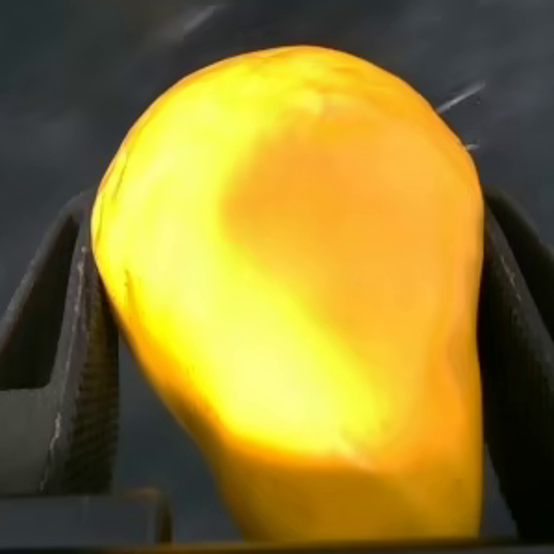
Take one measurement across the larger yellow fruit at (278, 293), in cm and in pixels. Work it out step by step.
Actual size ≈ 5.5 cm
Edges: (110, 293), (477, 293)
Size in the image = 477 - 110 = 367 px
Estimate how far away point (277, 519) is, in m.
0.076
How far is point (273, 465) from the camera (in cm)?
7.4
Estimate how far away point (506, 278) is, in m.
0.093
